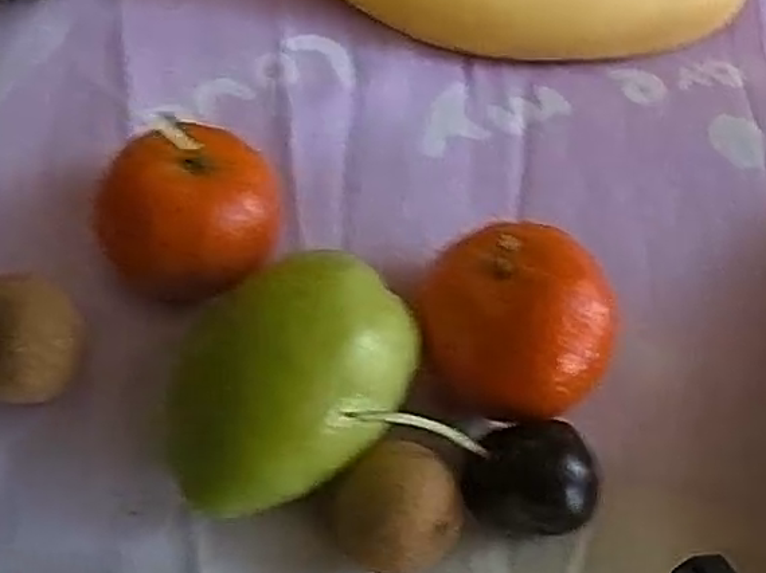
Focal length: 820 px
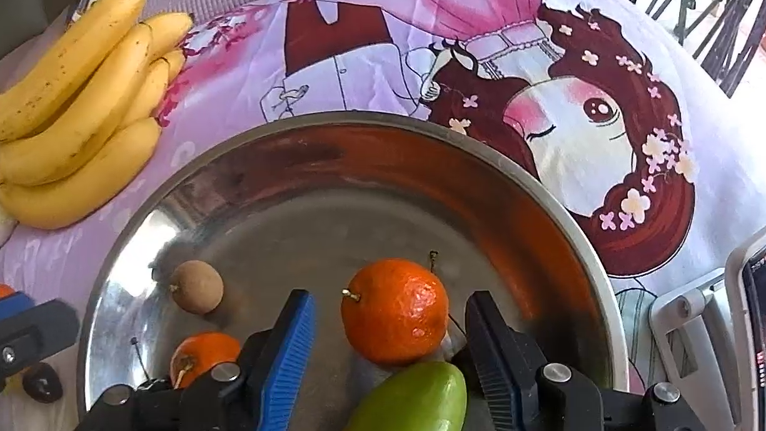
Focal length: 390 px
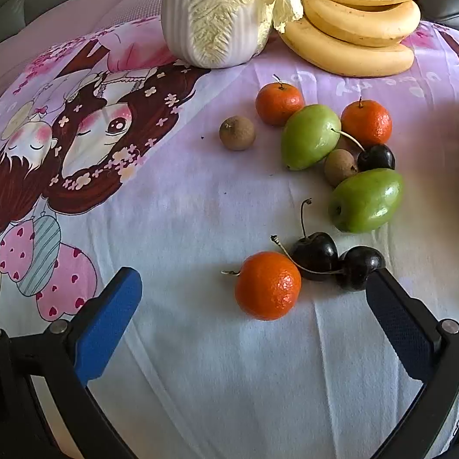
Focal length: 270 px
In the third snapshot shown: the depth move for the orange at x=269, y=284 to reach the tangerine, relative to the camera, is farther
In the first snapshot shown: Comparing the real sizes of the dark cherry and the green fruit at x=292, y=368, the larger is the green fruit.
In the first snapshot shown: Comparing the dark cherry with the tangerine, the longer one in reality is the tangerine.
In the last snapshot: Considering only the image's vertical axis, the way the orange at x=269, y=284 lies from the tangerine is down.
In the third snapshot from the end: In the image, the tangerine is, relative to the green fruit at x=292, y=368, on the right.
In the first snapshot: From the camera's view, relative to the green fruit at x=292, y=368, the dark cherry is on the right.
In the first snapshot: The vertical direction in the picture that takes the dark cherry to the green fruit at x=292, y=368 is up.
